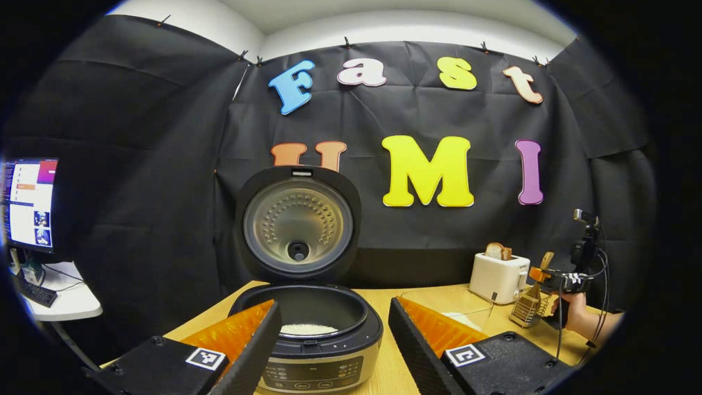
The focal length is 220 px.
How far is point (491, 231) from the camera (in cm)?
66.2
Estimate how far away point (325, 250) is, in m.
0.406
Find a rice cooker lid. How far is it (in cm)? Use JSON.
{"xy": [297, 217], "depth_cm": 38.1}
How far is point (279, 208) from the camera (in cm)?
36.6
